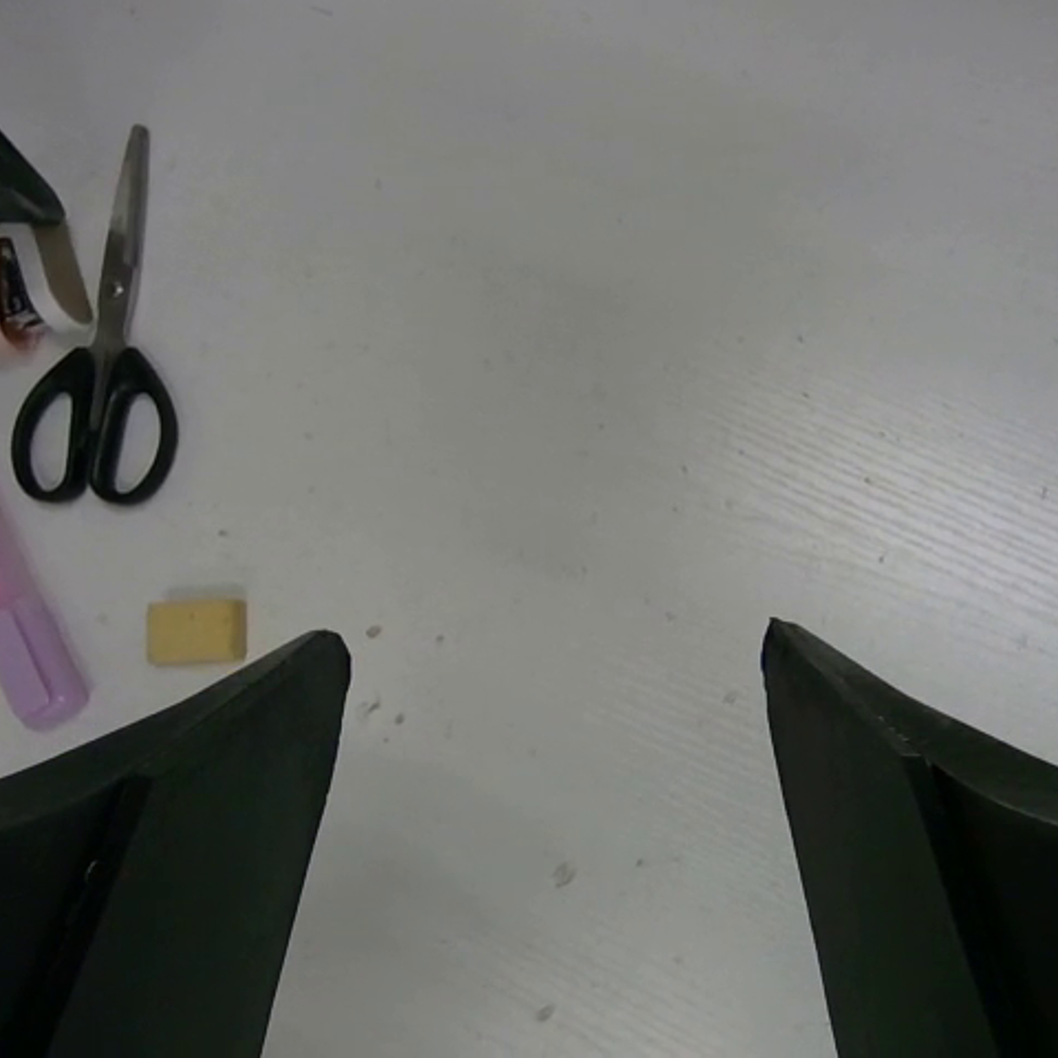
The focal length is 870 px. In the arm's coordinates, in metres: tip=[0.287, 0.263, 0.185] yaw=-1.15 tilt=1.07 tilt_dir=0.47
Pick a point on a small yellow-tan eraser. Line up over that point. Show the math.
Small yellow-tan eraser: at (195, 629)
Where the gripper would land: (616, 678)
Gap right in the picture ≈ -0.149 m
Gap up in the picture ≈ 0.019 m
Picture right, in the arm's axes = (cos(yaw), sin(yaw)) = (cos(-1.15), sin(-1.15)) = (0.408, -0.913)
Picture up, in the arm's axes = (-sin(yaw), cos(yaw)) = (0.913, 0.408)
Move = gap right × picture right + gap up × picture up = -0.149 × (0.408, -0.913) + 0.019 × (0.913, 0.408) = (-0.043, 0.144) m
Target = tip + move = (0.287, 0.263) + (-0.043, 0.144) = (0.244, 0.407) m
Distance to move = √((-0.043)² + 0.144²) = 0.150 m
Lined up to begin with (within 0.02 m)? 0.150 ≥ 0.02, so no
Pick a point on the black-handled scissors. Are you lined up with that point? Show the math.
Black-handled scissors: at (106, 373)
Where the gripper would land: (616, 678)
Gap right in the picture ≈ -0.193 m
Gap up in the picture ≈ 0.118 m
Picture right, in the arm's axes = (cos(yaw), sin(yaw)) = (cos(-1.15), sin(-1.15)) = (0.408, -0.913)
Picture up, in the arm's axes = (-sin(yaw), cos(yaw)) = (0.913, 0.408)
Move = gap right × picture right + gap up × picture up = -0.193 × (0.408, -0.913) + 0.118 × (0.913, 0.408) = (0.029, 0.224) m
Target = tip + move = (0.287, 0.263) + (0.029, 0.224) = (0.316, 0.487) m
Distance to move = √(0.029² + 0.224²) = 0.226 m
Lined up (within 0.02 m)? 0.226 ≥ 0.02, so no
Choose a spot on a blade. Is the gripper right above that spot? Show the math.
Blade: at (131, 199)
Where the gripper would land: (616, 678)
Gap right in the picture ≈ -0.189 m
Gap up in the picture ≈ 0.191 m
Picture right, in the arm's axes = (cos(yaw), sin(yaw)) = (cos(-1.15), sin(-1.15)) = (0.408, -0.913)
Picture up, in the arm's axes = (-sin(yaw), cos(yaw)) = (0.913, 0.408)
Move = gap right × picture right + gap up × picture up = -0.189 × (0.408, -0.913) + 0.191 × (0.913, 0.408) = (0.097, 0.250) m
Target = tip + move = (0.287, 0.263) + (0.097, 0.250) = (0.384, 0.513) m
Distance to move = √(0.097² + 0.250²) = 0.268 m
Lined up (within 0.02 m)? 0.268 ≥ 0.02, so no
